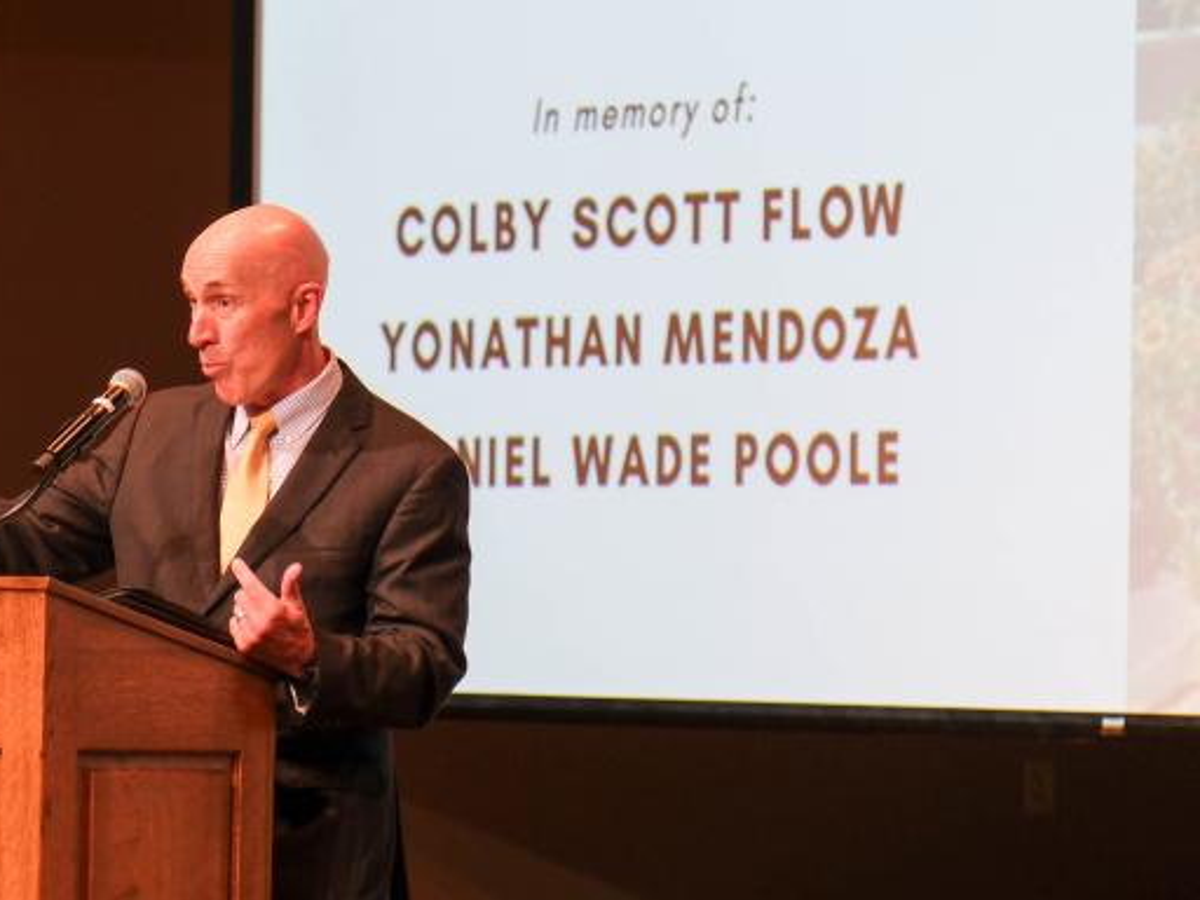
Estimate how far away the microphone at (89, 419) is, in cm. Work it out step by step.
Edges: (38, 471), (140, 371)
Physical size parallel to the image plane ~ 16.7 cm
Apparent size = sqrt((140 - 38)**2 + (471 - 371)**2) = 143 px
Focal length ~ 7900 px
Distance from the camera = focal length * physical size / apparent size = 7900 * 16.7 / 143 = 922.6 cm
